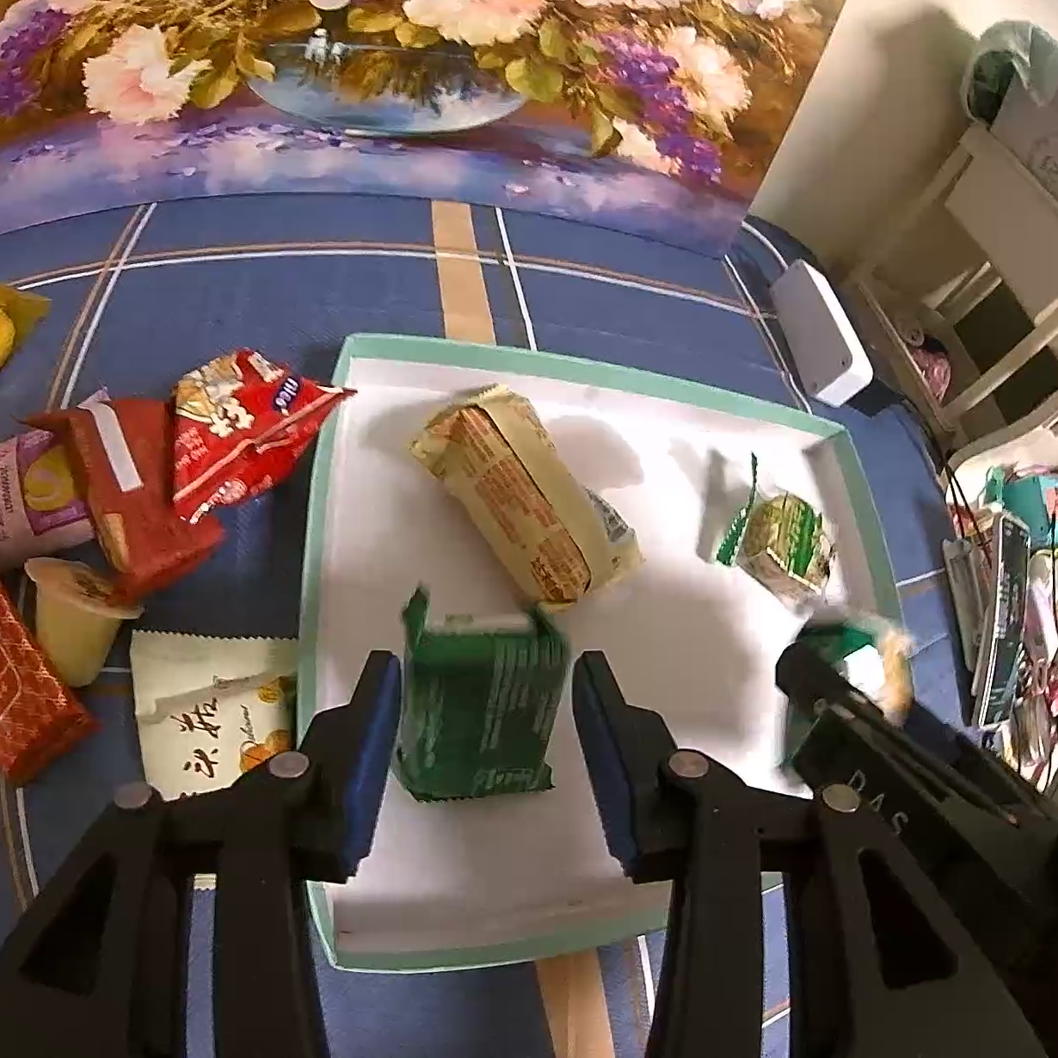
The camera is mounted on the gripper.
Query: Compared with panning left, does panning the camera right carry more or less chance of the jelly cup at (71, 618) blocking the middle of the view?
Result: less
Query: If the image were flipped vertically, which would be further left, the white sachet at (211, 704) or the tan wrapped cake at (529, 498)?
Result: the white sachet
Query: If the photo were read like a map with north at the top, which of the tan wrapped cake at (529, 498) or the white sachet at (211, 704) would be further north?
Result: the tan wrapped cake
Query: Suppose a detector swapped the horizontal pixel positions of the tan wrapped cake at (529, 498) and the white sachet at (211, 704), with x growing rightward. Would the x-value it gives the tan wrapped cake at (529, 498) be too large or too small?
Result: too small
